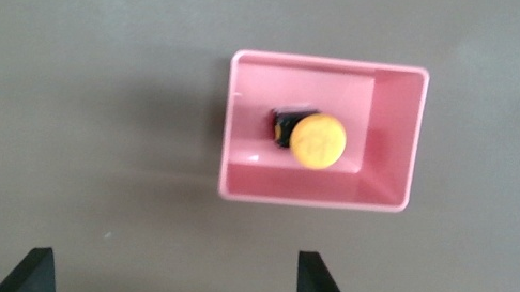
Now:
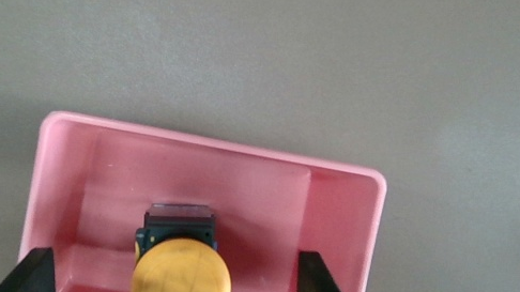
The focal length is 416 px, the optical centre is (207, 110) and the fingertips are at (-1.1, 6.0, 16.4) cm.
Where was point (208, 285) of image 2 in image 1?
[334, 137]
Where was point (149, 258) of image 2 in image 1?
[300, 125]
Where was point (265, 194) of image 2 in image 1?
[345, 95]
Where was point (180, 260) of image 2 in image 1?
[318, 124]
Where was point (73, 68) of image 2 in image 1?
[215, 25]
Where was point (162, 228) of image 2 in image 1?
[292, 116]
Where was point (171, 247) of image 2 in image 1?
[313, 118]
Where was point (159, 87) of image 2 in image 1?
[272, 31]
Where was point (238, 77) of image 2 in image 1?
[322, 20]
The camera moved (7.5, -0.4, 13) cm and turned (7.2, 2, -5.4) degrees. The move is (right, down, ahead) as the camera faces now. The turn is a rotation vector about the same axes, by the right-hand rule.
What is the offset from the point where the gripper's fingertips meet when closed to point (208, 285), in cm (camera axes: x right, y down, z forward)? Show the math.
Match in image 1: (334, 137)
Lens distortion: small
Corrected for the turn = (334, 137) rotated by (-7.2, -2, 5.4) degrees = (315, 201)
Disparity in x = 315 - 208 = 107 px
Pixels from centre = 315 - 207 = 108 px
Depth = (focal length * move right - pixels from centre * move ahead) / disparity = (416 * 7.5 - 108 * 13) / 107 = (3120 - 1404) / 107 = 1716 / 107 = 16.0 cm
Right of the camera = (x - centre x) * depth / focal length = (208 - 207) * 16.0 / 416 = 0.0 cm
Down from the camera = (y - centre y) * depth / focal length = (285 - 110) * 16.0 / 416 = 6.7 cm
From the fingertips = (right, down, depth) - fingertips = (0.0, 6.7, 16.0) - (-1.1, 6.0, 16.4) = (1.1, 0.7, -0.4) cm
Between the fingers? yes
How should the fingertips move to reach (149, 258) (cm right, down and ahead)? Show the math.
Match in image 1: (300, 125)
Lens distortion: small
Corrected for the turn = (300, 125) rotated by (-7.2, -2, 5.4) degrees = (282, 186)
Disparity in x = 282 - 149 = 133 px
Pixels from centre = 282 - 207 = 75 px
Depth = (focal length * move right - pixels from centre * move ahead) / disparity = (416 * 7.5 - 75 * 13) / 133 = (3120 - 975) / 133 = 2145 / 133 = 16.1 cm
Right of the camera = (x - centre x) * depth / focal length = (149 - 207) * 16.1 / 416 = -2.2 cm
Down from the camera = (y - centre y) * depth / focal length = (258 - 110) * 16.1 / 416 = 5.7 cm
From the fingertips = (right, down, depth) - fingertips = (-2.2, 5.7, 16.1) - (-1.1, 6.0, 16.4) = (-1.1, -0.3, -0.3) cm
Between the fingers? yes
